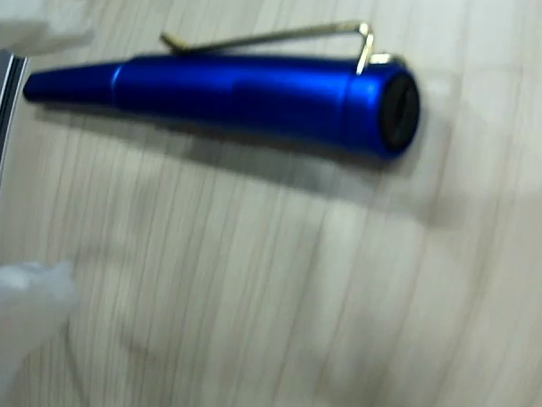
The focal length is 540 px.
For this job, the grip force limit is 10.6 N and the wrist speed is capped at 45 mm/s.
What's the 3D distance the pen at (230, 88) to point (101, 365)? Round it. Write numbers in words.
Answer: four inches
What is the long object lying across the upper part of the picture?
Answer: A pen or penlight with a clip
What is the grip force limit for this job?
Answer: The grip force limit is 10.6 N.
Say which is nearer to the lens: point (179, 367) or point (102, 228).
Answer: point (179, 367)
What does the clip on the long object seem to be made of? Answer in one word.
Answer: Metal
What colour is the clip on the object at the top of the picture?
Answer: Gold
camera to the pen at (230, 88) distance pls
Round it. Write numbers in words.
Answer: three inches
